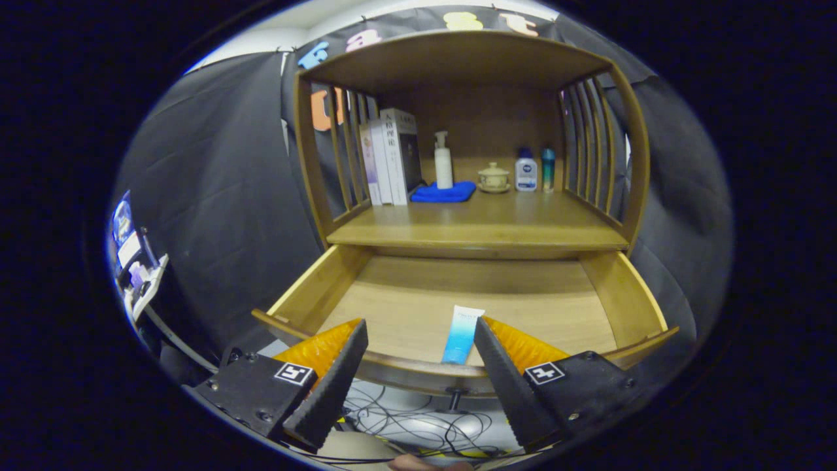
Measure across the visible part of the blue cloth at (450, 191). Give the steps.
Physical span ≈ 14.7 cm
Opposite edges: (413, 192), (473, 191)
Span in pixels = √((473 - 413)² + (192 - 191)²) = 60 px
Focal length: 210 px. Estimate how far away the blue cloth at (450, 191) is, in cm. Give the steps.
Depth = focal length × physical span / span in pixels = 210 × 14.7 / 60 = 51.5 cm
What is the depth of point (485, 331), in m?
0.12
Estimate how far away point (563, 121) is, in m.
0.38
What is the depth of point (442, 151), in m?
0.51
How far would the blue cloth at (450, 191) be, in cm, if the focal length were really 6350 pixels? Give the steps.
Depth = focal length × physical span / span in pixels = 6350 × 14.7 / 60 = 1555.8 cm
